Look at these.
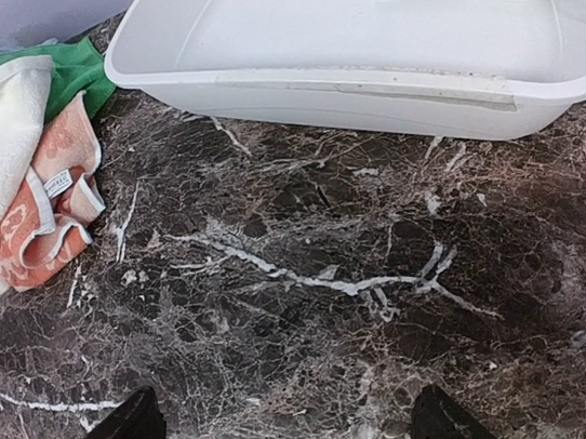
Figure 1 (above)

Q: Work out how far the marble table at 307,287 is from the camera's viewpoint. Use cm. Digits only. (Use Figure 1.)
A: 21.9
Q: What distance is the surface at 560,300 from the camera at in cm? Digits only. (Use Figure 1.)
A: 16.7
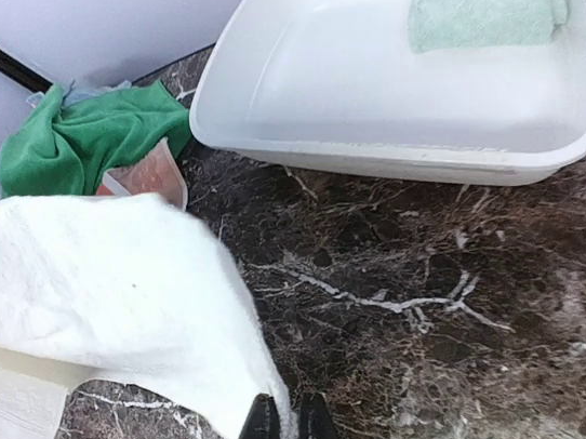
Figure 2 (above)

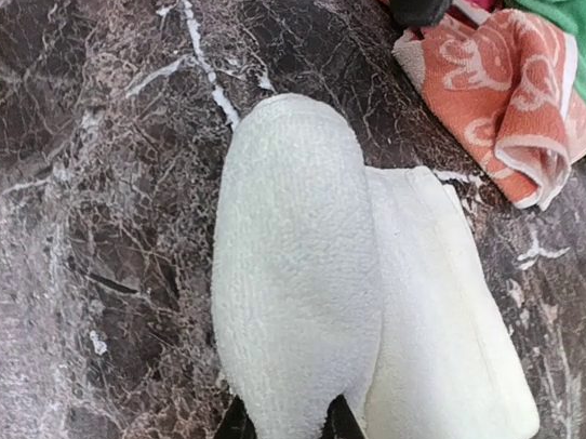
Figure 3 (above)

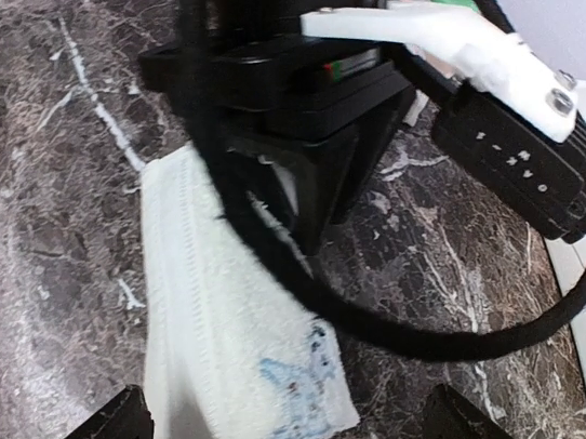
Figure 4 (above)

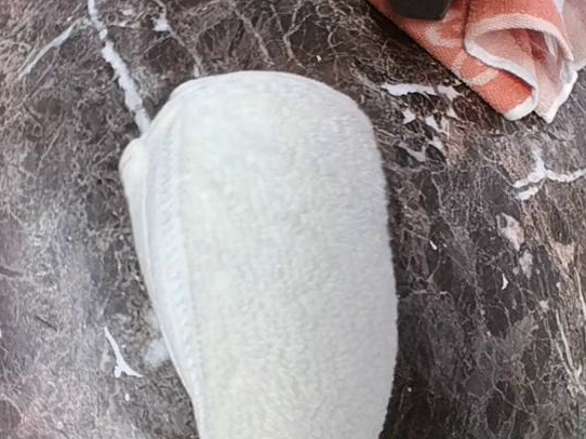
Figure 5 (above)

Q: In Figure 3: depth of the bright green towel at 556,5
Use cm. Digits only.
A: 21.9
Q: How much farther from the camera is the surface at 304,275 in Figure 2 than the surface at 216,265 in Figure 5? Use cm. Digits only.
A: 22.8
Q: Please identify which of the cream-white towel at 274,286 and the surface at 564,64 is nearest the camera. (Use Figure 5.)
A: cream-white towel at 274,286
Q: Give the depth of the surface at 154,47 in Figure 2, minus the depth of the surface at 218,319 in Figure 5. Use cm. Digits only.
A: 48.6
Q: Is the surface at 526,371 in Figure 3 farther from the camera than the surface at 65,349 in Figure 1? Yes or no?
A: no
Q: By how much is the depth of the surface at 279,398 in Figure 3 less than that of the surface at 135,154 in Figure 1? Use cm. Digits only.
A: 23.7
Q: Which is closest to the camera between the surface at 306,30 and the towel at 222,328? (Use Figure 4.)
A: surface at 306,30
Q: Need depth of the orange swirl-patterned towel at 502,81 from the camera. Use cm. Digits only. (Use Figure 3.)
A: 18.3
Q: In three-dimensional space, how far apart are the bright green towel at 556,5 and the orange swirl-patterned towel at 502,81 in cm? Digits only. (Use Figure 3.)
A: 14.2
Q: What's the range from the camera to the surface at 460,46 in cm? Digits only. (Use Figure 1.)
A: 23.6
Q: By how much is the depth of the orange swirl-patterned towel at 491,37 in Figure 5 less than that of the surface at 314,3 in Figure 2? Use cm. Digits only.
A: 28.1
